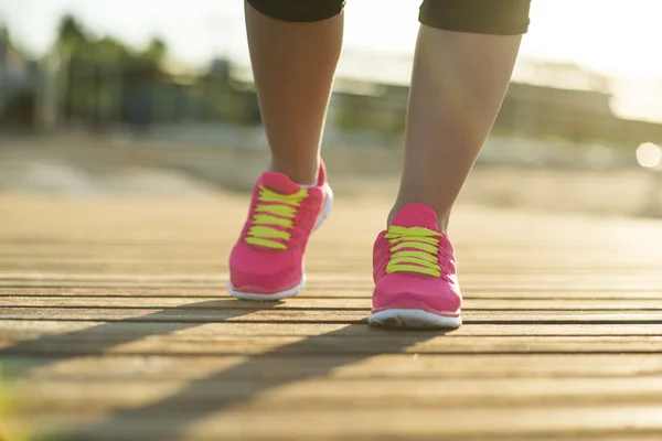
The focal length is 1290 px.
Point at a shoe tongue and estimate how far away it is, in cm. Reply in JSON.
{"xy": [416, 217], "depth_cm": 134.1}
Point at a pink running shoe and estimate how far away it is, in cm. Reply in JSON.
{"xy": [277, 237], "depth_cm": 145.3}
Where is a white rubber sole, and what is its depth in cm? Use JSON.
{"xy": [302, 279], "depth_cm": 149.2}
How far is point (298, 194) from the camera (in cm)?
148.1
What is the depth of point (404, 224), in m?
1.342
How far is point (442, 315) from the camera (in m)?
1.276
